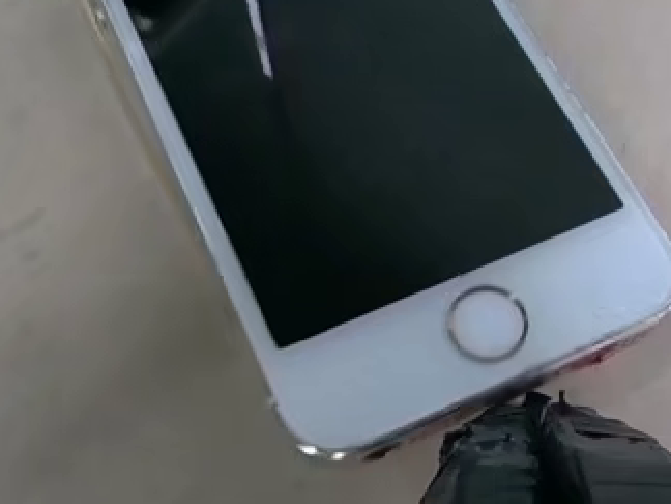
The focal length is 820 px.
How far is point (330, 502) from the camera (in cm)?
10.2
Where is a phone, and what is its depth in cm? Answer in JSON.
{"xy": [429, 237], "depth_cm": 10.5}
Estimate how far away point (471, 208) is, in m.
0.108
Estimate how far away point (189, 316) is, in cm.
11.0
